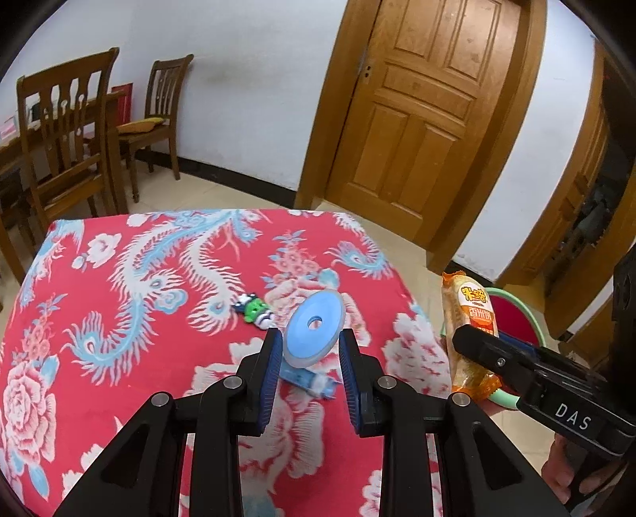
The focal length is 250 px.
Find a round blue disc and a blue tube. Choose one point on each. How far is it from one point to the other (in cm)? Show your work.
Round blue disc: at (314, 332), depth ≈ 13.4 cm
Blue tube: at (306, 380), depth ≈ 19.7 cm
Difference in the image plane ≈ 5.9 cm
Depth difference = 19.7 - 13.4 = 6.3 cm
Straight-line distance = √(difference in the image plane² + depth difference²) = √(5.9² + 6.3²) = 8.6 cm
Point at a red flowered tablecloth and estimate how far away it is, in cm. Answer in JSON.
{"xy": [119, 338], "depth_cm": 18.0}
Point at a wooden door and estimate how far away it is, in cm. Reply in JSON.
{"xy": [421, 119], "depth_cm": 108.4}
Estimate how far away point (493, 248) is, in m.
1.116
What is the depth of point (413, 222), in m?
1.461
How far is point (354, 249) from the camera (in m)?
0.368
